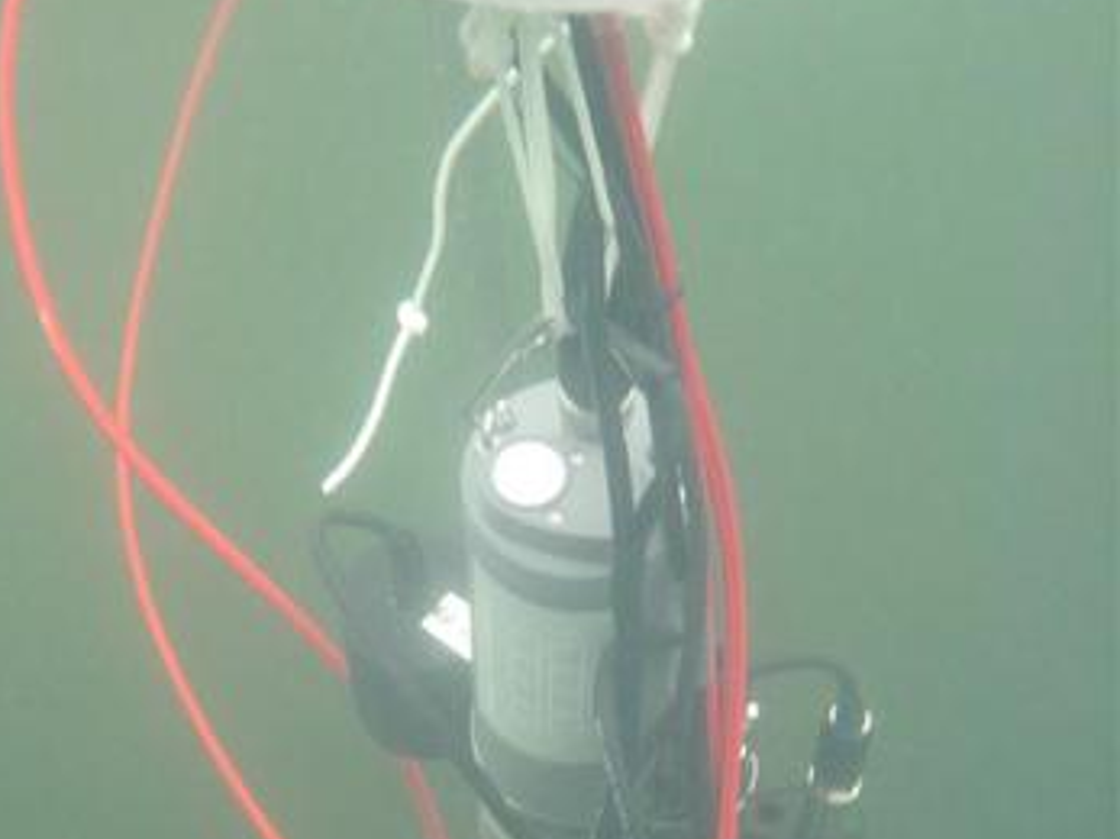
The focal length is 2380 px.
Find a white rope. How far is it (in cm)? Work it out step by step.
Pixel: (414, 298)
Edge pixels: (330, 495), (485, 91)
Size in pixels = √((485 − 330)² + (495 − 91)²) = 433 px
Actual size ≈ 18.1 cm
Distance from the camera = focal length × actual size / size in pixels = 2380 × 18.1 / 433 = 99.5 cm
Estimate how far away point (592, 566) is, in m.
0.94
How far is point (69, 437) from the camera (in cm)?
139.9
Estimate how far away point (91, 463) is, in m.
1.41
